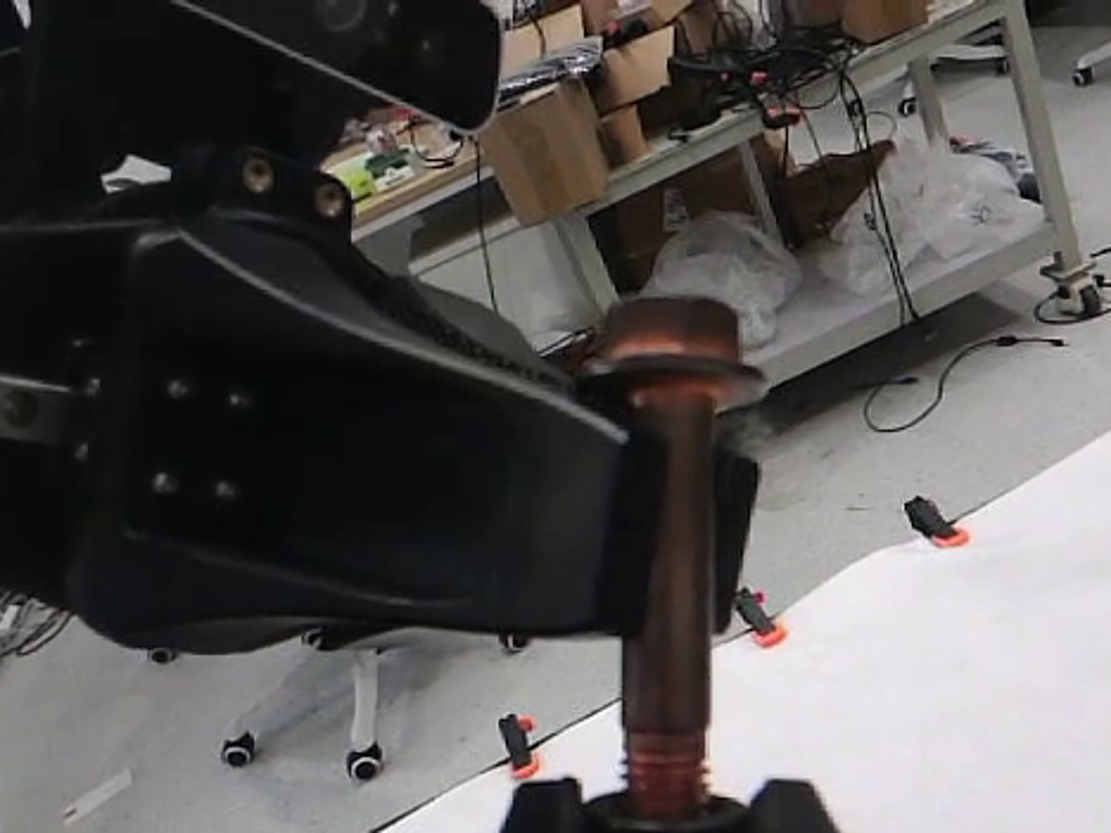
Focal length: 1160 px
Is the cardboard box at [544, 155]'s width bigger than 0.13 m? Yes
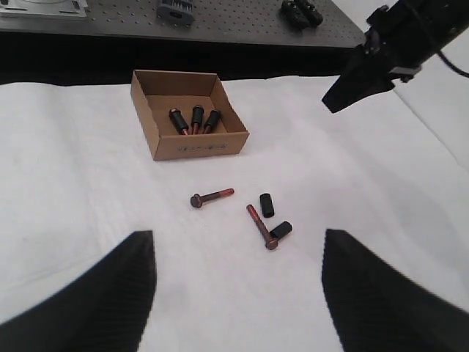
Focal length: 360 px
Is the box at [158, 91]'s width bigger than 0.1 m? Yes
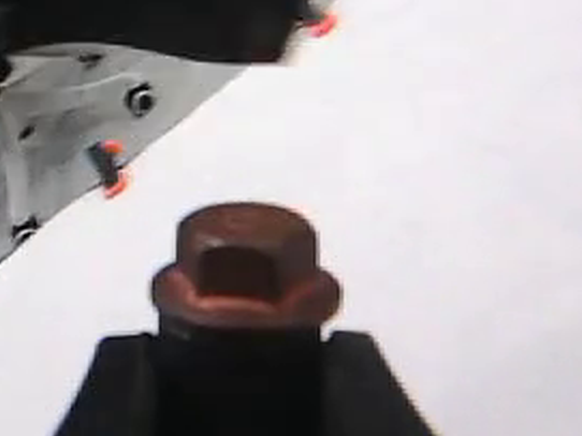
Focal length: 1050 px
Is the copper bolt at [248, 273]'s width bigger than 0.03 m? No
